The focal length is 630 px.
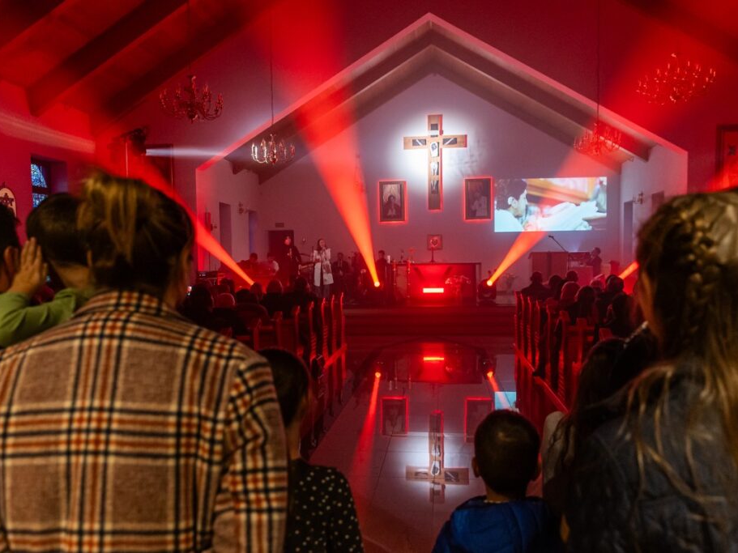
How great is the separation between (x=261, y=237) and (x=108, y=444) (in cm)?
1587

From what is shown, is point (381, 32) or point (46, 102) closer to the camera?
point (46, 102)

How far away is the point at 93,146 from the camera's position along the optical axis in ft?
35.4

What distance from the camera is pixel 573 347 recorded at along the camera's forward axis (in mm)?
5541

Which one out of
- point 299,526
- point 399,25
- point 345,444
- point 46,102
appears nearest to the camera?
point 299,526

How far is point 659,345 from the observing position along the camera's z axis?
39.5 inches

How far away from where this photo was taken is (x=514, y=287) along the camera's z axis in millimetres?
15778

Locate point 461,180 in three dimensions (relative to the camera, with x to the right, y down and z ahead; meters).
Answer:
(2.36, -2.47, 15.96)

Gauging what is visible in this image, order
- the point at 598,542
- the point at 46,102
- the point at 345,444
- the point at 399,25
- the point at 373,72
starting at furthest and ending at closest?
the point at 373,72
the point at 399,25
the point at 46,102
the point at 345,444
the point at 598,542

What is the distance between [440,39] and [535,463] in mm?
12872

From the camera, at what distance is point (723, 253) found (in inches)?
34.8

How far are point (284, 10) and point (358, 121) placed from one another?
5408 millimetres

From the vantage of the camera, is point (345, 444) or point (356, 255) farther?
point (356, 255)

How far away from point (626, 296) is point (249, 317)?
3.67m

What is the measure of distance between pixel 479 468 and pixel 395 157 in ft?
48.1

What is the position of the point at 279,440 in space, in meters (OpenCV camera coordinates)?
(-0.15, 0.27, 1.03)

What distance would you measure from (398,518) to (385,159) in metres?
13.3

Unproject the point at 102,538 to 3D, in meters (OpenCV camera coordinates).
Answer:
(-0.42, 0.41, 0.98)

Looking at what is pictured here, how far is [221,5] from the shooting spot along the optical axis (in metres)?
10.2

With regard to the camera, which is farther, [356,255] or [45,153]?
[356,255]

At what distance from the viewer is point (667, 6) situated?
9.79 meters

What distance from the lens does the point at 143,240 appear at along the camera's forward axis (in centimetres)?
103

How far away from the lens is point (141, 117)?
11051 millimetres
